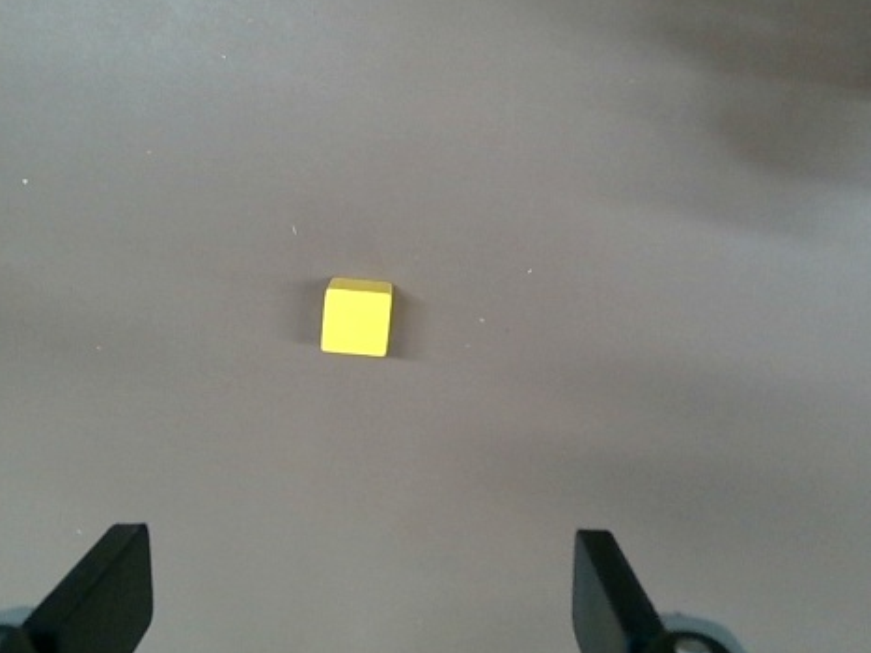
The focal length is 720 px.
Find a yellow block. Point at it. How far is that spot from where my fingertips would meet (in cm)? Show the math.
Where the fingertips would meet: at (369, 547), depth ~ 16.4 cm
Yellow block: at (357, 323), depth ~ 54.4 cm
Ahead = object depth - fingertip depth = 54.4 - 16.4 = 38.0 cm
Right of the fingertips ~ -3.4 cm
Down from the fingertips ~ -3.0 cm
Straight-line distance = sqrt(ahead**2 + right**2 + down**2) = sqrt(38.0**2 + (-3.4)**2 + (-3.0)**2) = 38.3 cm
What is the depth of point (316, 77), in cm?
56.0
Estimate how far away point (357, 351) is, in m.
0.548
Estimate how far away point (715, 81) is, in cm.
55.3
